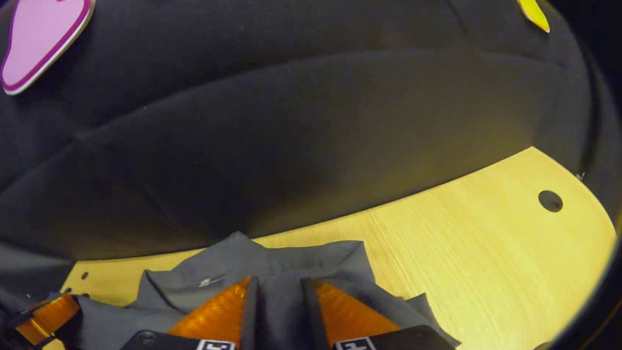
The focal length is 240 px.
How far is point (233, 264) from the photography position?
255mm

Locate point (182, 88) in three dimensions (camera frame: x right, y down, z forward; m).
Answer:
(-0.082, -0.066, 0.127)

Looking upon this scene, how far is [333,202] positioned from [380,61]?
0.593 ft

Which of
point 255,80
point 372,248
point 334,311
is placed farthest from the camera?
point 372,248

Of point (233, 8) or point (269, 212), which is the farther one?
point (269, 212)

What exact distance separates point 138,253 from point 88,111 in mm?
286

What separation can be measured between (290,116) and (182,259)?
28.2cm

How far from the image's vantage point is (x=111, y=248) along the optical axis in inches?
9.92

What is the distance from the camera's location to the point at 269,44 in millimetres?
123

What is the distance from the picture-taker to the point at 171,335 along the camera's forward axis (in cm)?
5.7

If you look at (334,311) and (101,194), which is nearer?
(334,311)

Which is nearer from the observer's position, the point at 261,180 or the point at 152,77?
the point at 152,77

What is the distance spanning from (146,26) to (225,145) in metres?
0.119

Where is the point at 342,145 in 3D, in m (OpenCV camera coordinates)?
(0.028, -0.030, 0.202)

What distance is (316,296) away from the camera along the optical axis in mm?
113

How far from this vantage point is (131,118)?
12.9 cm

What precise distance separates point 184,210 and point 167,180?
5.3cm

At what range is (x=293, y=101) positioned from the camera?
0.521 ft

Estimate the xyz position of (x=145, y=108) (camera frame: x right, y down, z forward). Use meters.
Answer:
(-0.113, -0.055, 0.127)

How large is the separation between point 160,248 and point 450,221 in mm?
410

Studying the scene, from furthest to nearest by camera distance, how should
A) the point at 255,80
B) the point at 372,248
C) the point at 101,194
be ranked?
the point at 372,248, the point at 101,194, the point at 255,80

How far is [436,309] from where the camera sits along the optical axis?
6.80 inches

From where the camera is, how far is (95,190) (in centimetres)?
16.3
